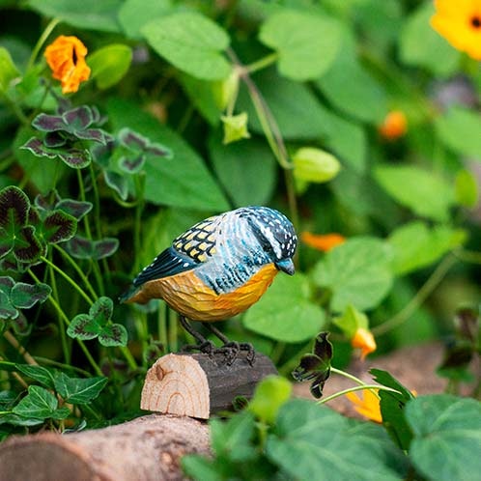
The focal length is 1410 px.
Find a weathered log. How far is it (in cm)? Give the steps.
Location: (201, 382)
Endpoints: (142, 393), (276, 371)
Span in the image = √((276 − 142)² + (393 − 371)²) = 136 px
Actual span ≈ 6.8 cm
Depth = focal length × actual span / span in the image = 1410 × 6.8 / 136 = 70.5 cm
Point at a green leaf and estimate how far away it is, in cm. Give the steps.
Location: (171, 172)
Endpoints: (113, 99), (216, 210)
Span in the image = √((216 − 113)² + (210 − 99)²) = 151 px
Actual span ≈ 9.5 cm
Depth = focal length × actual span / span in the image = 1410 × 9.5 / 151 = 88.7 cm
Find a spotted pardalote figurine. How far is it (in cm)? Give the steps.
Location: (219, 267)
Endpoints: (125, 301), (293, 228)
Span in the image = √((293 − 125)² + (301 − 228)²) = 183 px
Actual span ≈ 9.1 cm
Depth = focal length × actual span / span in the image = 1410 × 9.1 / 183 = 70.1 cm
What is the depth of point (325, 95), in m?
1.067
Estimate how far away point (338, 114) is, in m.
1.075
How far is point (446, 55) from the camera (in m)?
1.148
